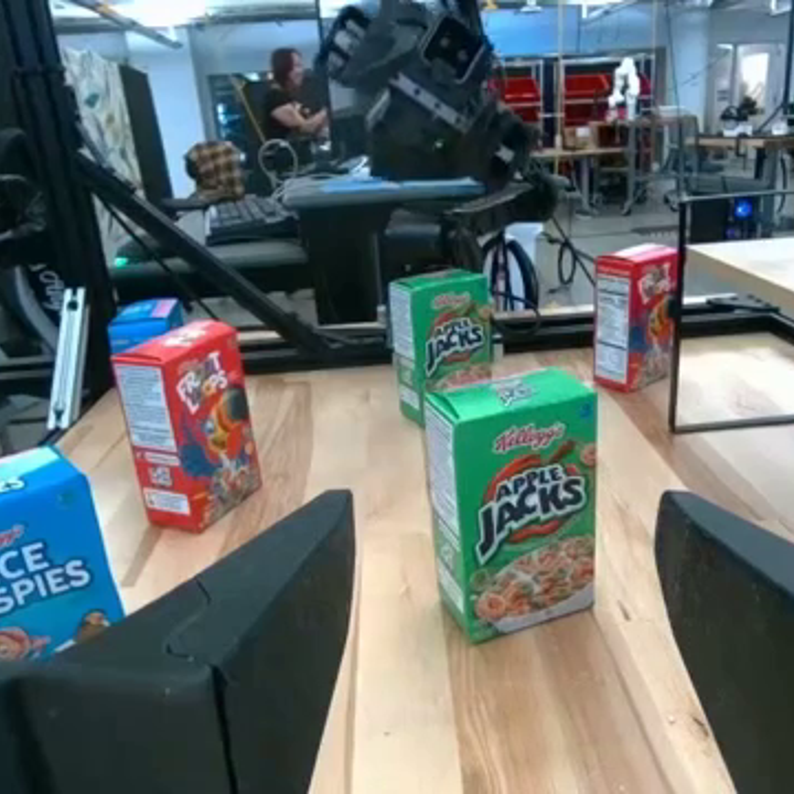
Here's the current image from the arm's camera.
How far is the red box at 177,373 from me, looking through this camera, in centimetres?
43.5 centimetres from the camera.
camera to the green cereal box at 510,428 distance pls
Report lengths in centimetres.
Close to 31.7 centimetres.
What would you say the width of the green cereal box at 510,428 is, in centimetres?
The green cereal box at 510,428: about 7.9 centimetres.
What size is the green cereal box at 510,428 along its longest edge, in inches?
Somewhere around 5.0 inches.
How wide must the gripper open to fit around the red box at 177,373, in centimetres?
The red box at 177,373: about 7.5 centimetres.
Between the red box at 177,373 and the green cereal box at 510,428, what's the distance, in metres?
Roughly 0.227 metres.
